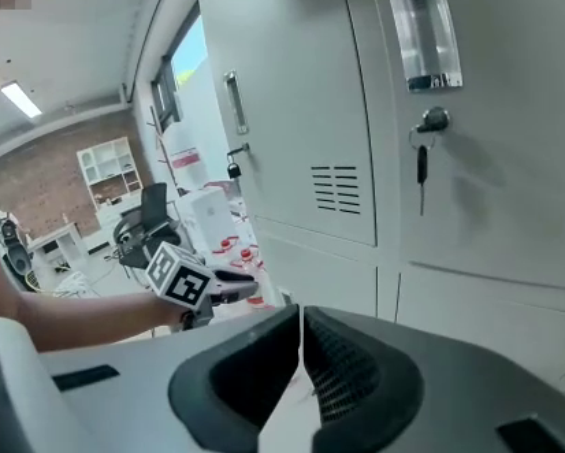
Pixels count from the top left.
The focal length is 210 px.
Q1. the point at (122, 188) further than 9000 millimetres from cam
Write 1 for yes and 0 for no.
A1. 0

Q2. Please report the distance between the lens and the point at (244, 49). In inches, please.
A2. 9.4 inches

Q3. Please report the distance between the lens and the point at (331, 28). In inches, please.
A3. 5.7 inches

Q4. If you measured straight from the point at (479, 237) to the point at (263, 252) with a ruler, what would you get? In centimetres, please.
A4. 41.6 centimetres

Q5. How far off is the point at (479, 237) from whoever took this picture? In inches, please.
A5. 5.4 inches

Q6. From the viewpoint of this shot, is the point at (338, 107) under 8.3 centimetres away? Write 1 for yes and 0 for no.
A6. 0

